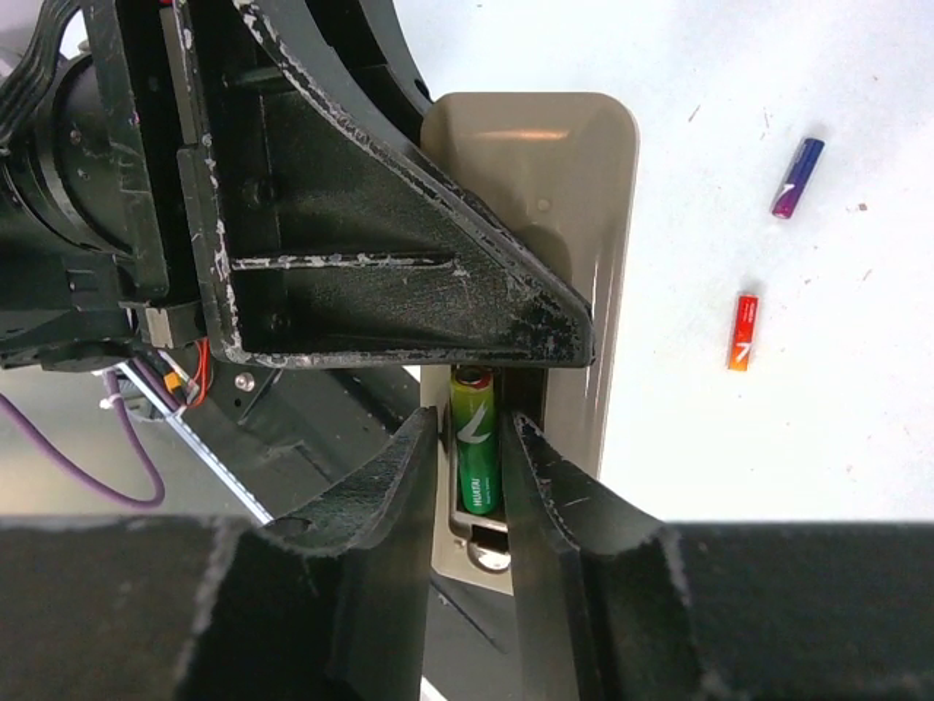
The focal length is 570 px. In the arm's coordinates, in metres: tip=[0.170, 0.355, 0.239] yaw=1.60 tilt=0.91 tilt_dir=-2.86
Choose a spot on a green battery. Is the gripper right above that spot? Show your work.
Green battery: at (472, 383)
Where the gripper would land: (468, 418)
Gap right in the image ≈ 0.005 m
Gap up in the image ≈ 0.010 m
Image right, in the arm's axes = (cos(yaw), sin(yaw)) = (cos(1.60), sin(1.60)) = (-0.029, 1.000)
Image up, in the arm's axes = (-sin(yaw), cos(yaw)) = (-1.000, -0.029)
Move = gap right × image right + gap up × image up = 0.005 × (-0.029, 1.000) + 0.010 × (-1.000, -0.029) = (-0.010, 0.005) m
Goal = tip + move = (0.170, 0.355) + (-0.010, 0.005) = (0.160, 0.360) m
Length of the move = √((-0.010)² + 0.005²) = 0.011 m
Lined up (within 0.02 m)? 0.011 < 0.02, so yes
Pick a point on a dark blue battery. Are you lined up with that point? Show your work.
Dark blue battery: at (809, 152)
Where the gripper would land: (468, 418)
Gap right in the image ≈ 0.123 m
Gap up in the image ≈ 0.121 m
Image right, in the arm's axes = (cos(yaw), sin(yaw)) = (cos(1.60), sin(1.60)) = (-0.029, 1.000)
Image up, in the arm's axes = (-sin(yaw), cos(yaw)) = (-1.000, -0.029)
Move = gap right × image right + gap up × image up = 0.123 × (-0.029, 1.000) + 0.121 × (-1.000, -0.029) = (-0.125, 0.119) m
Goal = tip + move = (0.170, 0.355) + (-0.125, 0.119) = (0.045, 0.474) m
Length of the move = √((-0.125)² + 0.119²) = 0.173 m
Lined up (within 0.02 m)? 0.173 ≥ 0.02, so no
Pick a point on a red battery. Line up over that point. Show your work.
Red battery: at (740, 349)
Where the gripper would land: (468, 418)
Gap right in the image ≈ 0.088 m
Gap up in the image ≈ 0.014 m
Image right, in the arm's axes = (cos(yaw), sin(yaw)) = (cos(1.60), sin(1.60)) = (-0.029, 1.000)
Image up, in the arm's axes = (-sin(yaw), cos(yaw)) = (-1.000, -0.029)
Move = gap right × image right + gap up × image up = 0.088 × (-0.029, 1.000) + 0.014 × (-1.000, -0.029) = (-0.017, 0.088) m
Goal = tip + move = (0.170, 0.355) + (-0.017, 0.088) = (0.153, 0.443) m
Length of the move = √((-0.017)² + 0.088²) = 0.090 m
Lined up before moving (within 0.02 m)? 0.090 ≥ 0.02, so no
